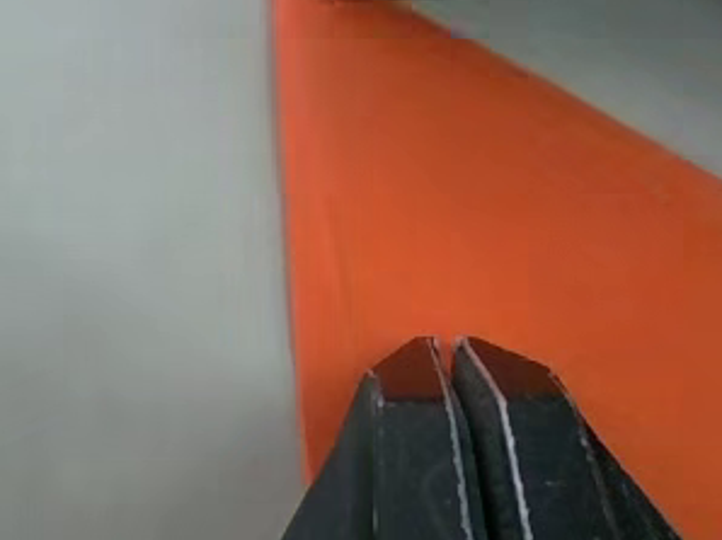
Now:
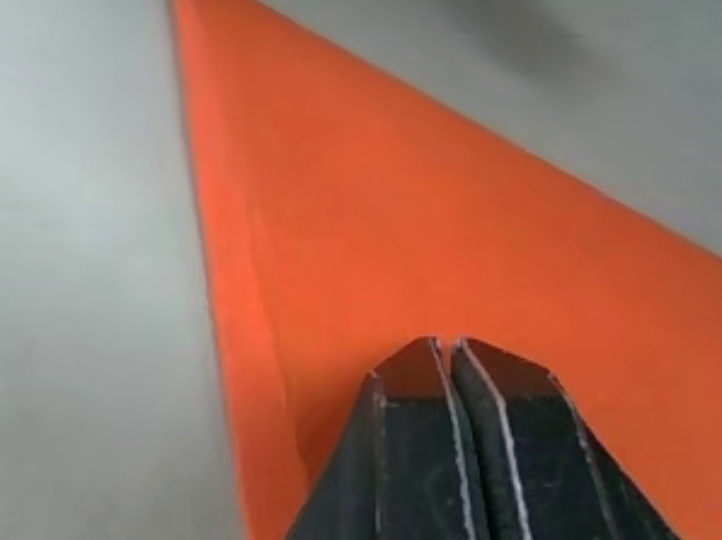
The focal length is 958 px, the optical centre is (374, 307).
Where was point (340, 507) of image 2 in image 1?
on the gripper
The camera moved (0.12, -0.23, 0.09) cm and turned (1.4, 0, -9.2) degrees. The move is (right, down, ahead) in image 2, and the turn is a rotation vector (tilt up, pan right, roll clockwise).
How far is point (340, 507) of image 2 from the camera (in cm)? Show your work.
In image 1: it moves with the camera, so can't triangulate
Depth ≈ 6.8 cm
